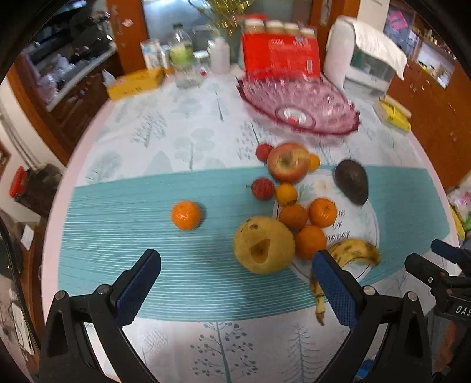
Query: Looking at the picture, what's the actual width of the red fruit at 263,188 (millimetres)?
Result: 32
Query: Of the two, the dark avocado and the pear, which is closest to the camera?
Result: pear
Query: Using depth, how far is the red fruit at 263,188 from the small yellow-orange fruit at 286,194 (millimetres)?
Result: 34
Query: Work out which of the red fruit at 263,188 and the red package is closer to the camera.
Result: red fruit
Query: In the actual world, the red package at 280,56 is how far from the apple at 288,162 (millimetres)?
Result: 399
